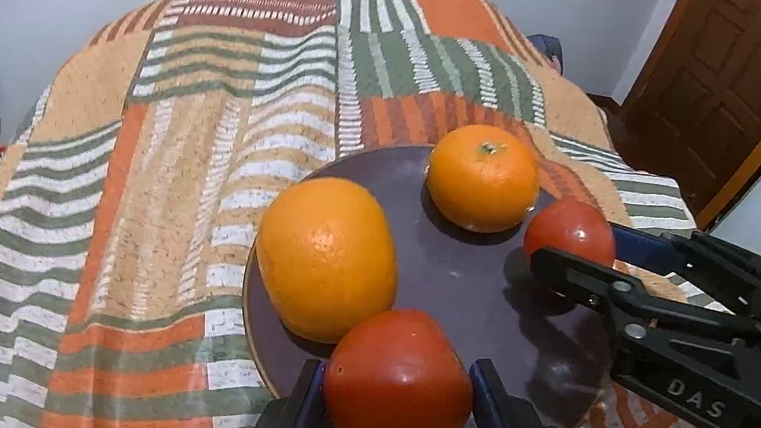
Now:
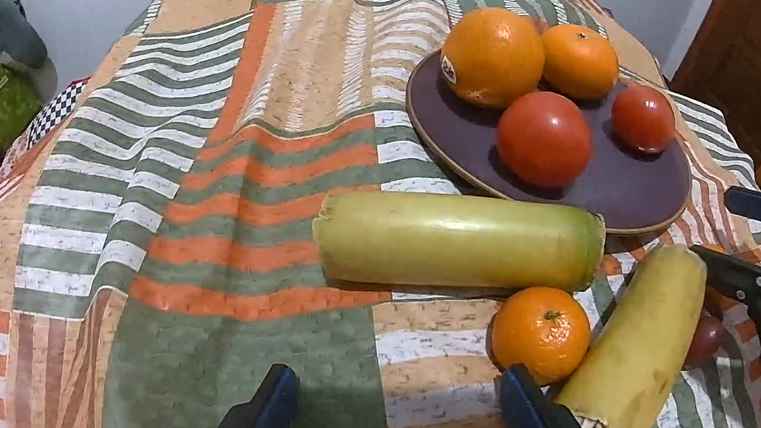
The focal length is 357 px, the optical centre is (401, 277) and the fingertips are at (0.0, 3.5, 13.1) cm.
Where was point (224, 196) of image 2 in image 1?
[78, 418]
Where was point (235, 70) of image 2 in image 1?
[97, 211]
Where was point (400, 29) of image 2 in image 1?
[263, 148]
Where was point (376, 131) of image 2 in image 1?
[206, 342]
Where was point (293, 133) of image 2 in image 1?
[138, 323]
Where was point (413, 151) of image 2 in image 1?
[243, 374]
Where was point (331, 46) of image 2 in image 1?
[190, 175]
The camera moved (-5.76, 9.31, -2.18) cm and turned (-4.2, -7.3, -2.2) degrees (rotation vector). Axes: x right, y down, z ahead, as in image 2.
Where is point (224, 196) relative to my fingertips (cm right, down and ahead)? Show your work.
Match in image 1: (78, 418)
Lens distortion: too large to triangulate
Depth by eye ≈ 15.7 cm
Right of the camera ≈ -8.7 cm
Down from the camera ≈ -4.0 cm
From the fingertips = (right, down, depth) - fingertips = (-8.7, -4.0, 15.7) - (0.0, 3.5, 13.1) = (-8.7, -7.5, 2.6) cm
Would the fingertips close on that exact spot? no
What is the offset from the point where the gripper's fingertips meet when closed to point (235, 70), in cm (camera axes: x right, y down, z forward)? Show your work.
Match in image 1: (97, 211)
Lens distortion: too large to triangulate
Depth by eye ≈ 22.1 cm
Right of the camera ≈ -12.9 cm
Down from the camera ≈ -16.1 cm
From the fingertips = (right, down, depth) - fingertips = (-12.9, -16.1, 22.1) - (0.0, 3.5, 13.1) = (-12.9, -19.6, 9.0) cm
Would the fingertips close on that exact spot? no
